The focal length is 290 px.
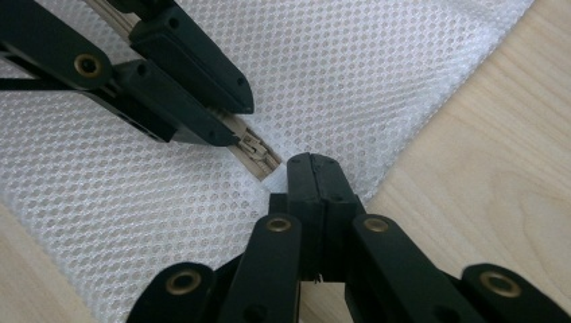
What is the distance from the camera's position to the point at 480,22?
0.436ft

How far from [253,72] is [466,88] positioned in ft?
0.306

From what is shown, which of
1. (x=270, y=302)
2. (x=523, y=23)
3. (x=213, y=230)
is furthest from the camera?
(x=523, y=23)

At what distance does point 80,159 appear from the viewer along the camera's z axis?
10.6 cm

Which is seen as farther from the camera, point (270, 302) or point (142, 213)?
point (142, 213)

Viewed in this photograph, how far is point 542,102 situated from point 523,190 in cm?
4.2

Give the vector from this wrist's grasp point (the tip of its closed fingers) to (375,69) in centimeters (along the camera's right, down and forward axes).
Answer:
(2.8, -4.4, 0.6)

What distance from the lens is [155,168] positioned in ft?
0.377

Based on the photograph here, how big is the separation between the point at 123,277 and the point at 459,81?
152mm

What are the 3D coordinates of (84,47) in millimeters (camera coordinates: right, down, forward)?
(-42, -24, 60)

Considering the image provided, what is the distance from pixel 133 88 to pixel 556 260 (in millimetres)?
158

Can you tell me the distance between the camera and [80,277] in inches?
4.02

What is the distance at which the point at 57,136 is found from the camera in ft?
0.355

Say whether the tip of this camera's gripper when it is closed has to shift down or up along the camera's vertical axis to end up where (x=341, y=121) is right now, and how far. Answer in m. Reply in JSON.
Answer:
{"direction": "up", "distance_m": 0.022}

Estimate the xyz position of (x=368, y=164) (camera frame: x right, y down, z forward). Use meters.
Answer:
(0.031, 0.001, 0.108)

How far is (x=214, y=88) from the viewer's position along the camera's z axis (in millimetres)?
94

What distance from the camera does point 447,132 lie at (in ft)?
0.404

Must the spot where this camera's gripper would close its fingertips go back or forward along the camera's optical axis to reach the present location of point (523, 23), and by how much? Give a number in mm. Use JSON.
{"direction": "forward", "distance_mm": 24}

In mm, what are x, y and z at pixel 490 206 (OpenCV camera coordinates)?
(83, 18, 117)

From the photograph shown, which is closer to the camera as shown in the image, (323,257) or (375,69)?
(323,257)

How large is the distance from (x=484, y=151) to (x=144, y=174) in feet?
0.455

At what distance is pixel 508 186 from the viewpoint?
0.389 feet

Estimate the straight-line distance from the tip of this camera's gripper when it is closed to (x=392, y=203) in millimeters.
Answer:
35

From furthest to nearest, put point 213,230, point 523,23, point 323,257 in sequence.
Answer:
point 523,23, point 213,230, point 323,257

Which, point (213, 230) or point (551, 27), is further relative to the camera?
point (551, 27)

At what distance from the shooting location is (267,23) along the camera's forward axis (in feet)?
0.428

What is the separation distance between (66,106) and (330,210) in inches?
4.66
